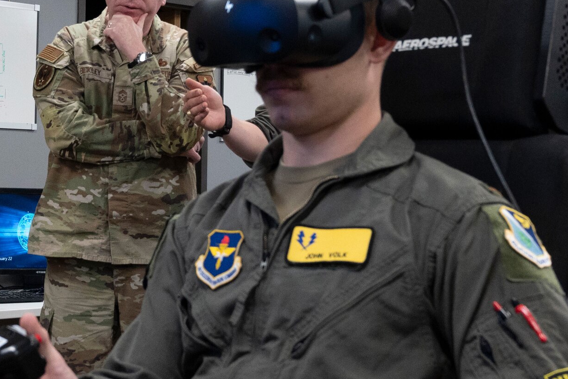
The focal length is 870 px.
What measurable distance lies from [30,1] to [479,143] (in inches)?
157

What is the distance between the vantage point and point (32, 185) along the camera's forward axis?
15.8 ft

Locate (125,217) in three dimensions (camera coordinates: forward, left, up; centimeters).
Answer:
(222, 41, -7)

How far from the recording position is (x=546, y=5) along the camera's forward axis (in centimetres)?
118

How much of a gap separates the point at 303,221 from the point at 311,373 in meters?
0.19

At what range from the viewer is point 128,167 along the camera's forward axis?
225cm

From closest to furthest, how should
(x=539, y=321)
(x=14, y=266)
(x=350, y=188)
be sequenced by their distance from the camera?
(x=539, y=321) < (x=350, y=188) < (x=14, y=266)

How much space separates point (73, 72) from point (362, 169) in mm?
1409

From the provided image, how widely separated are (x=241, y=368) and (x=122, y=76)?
1332 millimetres

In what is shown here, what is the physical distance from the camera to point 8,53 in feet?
15.2

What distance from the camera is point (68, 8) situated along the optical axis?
491cm

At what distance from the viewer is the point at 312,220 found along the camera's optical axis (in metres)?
1.08

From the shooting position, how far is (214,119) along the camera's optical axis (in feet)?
6.68

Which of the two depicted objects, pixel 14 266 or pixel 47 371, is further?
pixel 14 266

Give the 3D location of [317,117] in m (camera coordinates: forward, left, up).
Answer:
(1.09, -0.04, 0.09)

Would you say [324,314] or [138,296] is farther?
[138,296]

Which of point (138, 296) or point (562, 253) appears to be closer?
point (562, 253)

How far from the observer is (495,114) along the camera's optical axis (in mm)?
1205

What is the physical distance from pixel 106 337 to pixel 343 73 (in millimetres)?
1352

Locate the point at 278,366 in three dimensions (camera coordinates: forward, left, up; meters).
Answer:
(1.02, 0.01, -0.21)

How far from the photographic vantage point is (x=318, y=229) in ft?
3.50

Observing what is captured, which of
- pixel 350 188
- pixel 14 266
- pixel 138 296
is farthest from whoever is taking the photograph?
pixel 14 266

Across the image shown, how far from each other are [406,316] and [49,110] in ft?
4.86
